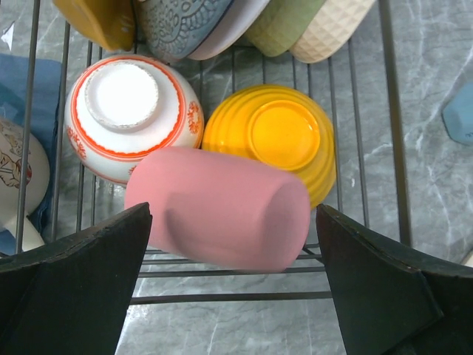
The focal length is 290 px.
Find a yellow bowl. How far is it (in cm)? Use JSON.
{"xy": [271, 125], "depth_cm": 22.1}
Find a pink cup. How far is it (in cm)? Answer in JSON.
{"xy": [227, 211], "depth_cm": 14.7}
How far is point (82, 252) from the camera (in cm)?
8.8
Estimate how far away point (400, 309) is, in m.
0.070
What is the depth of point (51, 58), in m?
0.278
